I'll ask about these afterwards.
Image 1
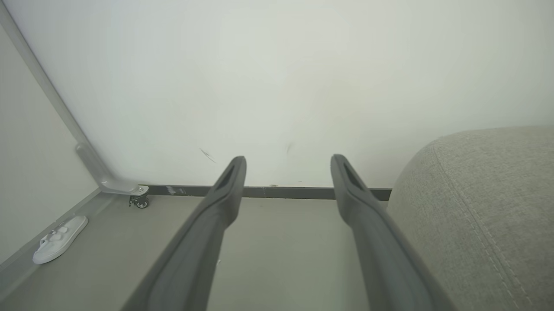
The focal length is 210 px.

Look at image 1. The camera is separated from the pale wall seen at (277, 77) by 46.7 cm.
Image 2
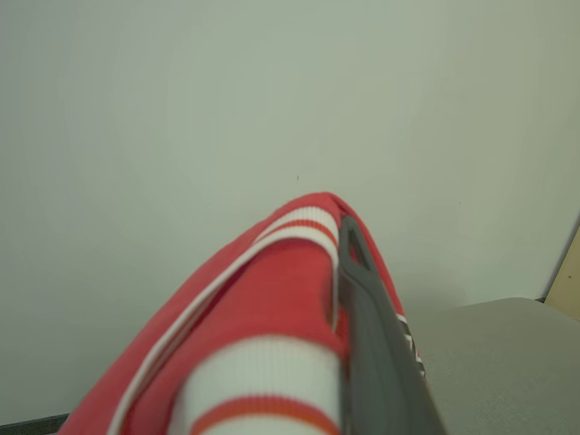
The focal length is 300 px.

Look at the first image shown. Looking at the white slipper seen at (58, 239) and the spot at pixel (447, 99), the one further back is the white slipper seen at (58, 239).
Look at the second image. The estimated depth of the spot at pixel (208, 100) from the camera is 37.8 cm.
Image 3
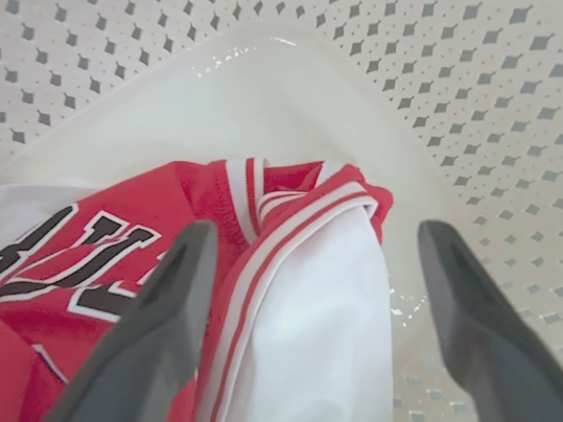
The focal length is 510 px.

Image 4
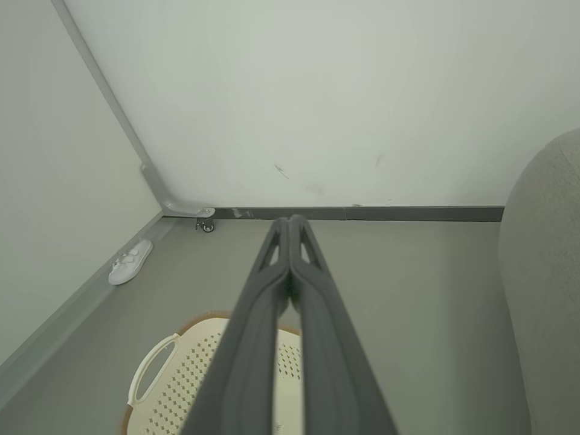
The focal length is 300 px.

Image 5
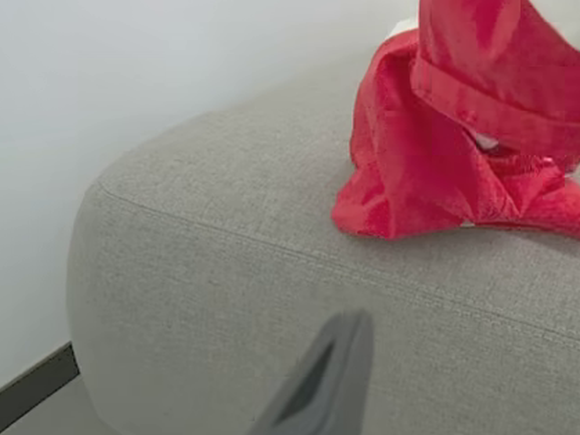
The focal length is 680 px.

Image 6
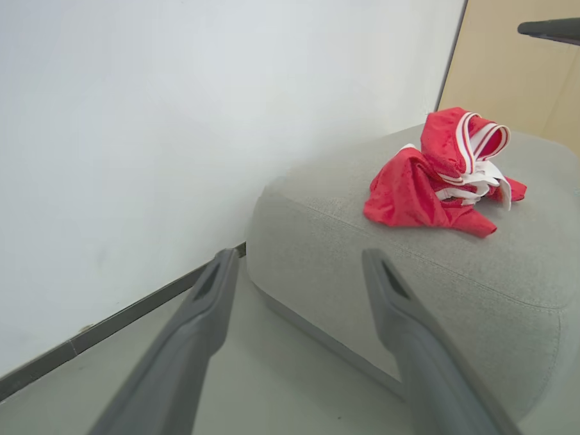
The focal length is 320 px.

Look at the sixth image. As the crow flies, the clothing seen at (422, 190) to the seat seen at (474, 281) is 12.9 cm.
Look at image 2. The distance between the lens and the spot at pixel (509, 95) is 48.5 cm.
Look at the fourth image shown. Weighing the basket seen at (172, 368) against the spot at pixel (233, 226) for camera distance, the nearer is the basket seen at (172, 368).
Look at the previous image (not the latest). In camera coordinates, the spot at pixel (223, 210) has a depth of 49.1 cm.
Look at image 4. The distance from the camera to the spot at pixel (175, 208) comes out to 93.3 cm.
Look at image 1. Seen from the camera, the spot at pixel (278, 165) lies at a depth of 60.8 cm.
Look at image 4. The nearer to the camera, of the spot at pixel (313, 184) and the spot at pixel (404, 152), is the spot at pixel (404, 152).
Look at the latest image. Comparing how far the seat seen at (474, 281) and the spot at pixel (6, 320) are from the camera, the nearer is the seat seen at (474, 281).
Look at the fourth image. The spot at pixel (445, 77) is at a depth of 54.2 cm.
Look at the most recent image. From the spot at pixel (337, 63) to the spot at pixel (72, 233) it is 77.9 cm.
